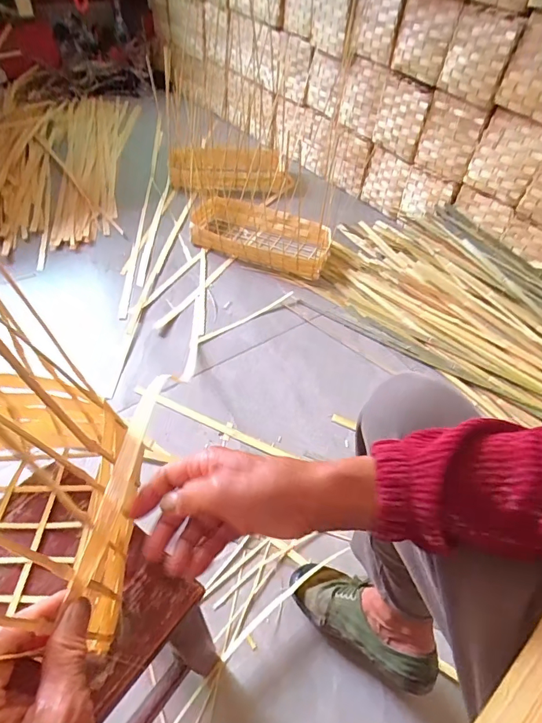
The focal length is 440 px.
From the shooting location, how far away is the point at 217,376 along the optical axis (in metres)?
1.019

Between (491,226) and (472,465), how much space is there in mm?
1159

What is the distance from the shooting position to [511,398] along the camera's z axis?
1.008 metres

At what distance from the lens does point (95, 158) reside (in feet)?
5.522

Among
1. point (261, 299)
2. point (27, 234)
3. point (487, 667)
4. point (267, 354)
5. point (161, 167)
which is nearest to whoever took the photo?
point (487, 667)

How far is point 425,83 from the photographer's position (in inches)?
49.80

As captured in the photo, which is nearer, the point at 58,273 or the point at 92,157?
the point at 58,273

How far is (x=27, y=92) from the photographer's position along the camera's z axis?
2.176 m

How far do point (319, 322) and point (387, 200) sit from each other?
2.051 ft

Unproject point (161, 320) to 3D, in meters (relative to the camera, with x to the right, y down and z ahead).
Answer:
(-0.281, -0.106, 1.122)

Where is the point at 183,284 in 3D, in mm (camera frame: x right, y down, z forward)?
(-247, -218, 1242)

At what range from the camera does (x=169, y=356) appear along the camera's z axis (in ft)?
3.538

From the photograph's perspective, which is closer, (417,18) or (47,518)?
(47,518)

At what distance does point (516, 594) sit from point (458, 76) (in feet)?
4.232

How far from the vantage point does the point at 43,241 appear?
1.367 m

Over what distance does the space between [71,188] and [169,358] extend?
2.964 feet

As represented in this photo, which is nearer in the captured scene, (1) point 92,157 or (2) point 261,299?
(2) point 261,299

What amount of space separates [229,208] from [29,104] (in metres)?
1.509

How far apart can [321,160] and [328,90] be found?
0.233m

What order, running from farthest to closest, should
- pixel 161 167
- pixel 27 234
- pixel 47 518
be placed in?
pixel 161 167, pixel 27 234, pixel 47 518

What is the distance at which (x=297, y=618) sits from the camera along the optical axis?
690mm

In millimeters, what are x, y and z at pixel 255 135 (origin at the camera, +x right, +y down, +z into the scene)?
(-68, -1004, 1944)

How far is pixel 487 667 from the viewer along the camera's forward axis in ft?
0.974
